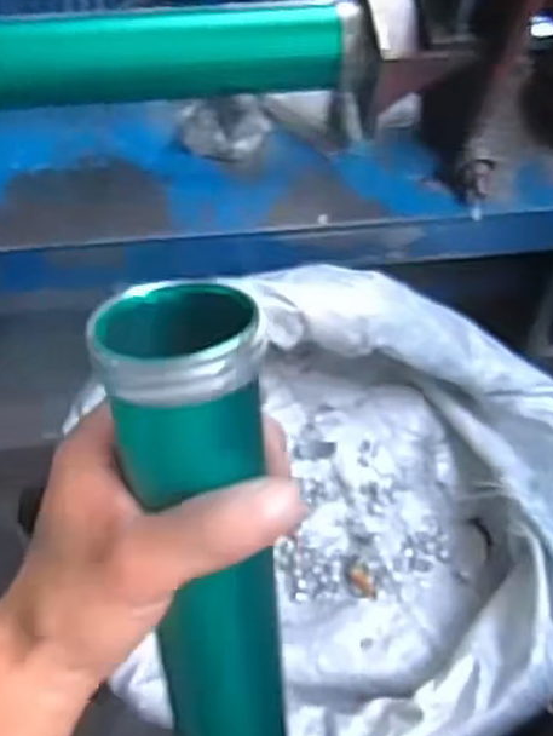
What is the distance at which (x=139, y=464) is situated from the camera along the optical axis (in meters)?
0.30

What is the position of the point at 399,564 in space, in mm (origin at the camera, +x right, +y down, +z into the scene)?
(98, 157, 717)

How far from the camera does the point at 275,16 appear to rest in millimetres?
582

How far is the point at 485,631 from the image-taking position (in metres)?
0.65

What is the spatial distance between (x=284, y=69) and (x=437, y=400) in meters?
0.30

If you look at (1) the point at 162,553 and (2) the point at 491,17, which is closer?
(1) the point at 162,553

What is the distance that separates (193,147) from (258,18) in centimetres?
9.2

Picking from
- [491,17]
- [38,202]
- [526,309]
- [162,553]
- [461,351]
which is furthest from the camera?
[526,309]

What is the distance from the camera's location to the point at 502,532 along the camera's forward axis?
0.73m

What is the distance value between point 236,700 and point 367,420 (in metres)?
0.41

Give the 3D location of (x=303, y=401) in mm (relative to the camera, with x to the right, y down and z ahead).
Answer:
(22, 28, 750)

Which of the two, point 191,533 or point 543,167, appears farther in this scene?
point 543,167

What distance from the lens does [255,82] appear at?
2.019ft

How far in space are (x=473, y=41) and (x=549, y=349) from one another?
1.849ft

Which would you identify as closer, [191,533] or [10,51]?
[191,533]

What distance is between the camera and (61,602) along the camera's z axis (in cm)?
29.9

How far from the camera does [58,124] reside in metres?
0.63

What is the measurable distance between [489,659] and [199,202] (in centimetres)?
37.1

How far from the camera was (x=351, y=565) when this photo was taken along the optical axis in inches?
27.89

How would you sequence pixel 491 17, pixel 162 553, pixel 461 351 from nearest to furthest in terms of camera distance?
pixel 162 553 → pixel 491 17 → pixel 461 351

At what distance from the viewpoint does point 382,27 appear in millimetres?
564

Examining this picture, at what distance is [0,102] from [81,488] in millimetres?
394

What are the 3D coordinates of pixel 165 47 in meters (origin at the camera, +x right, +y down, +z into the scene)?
(-0.073, -0.209, 0.603)
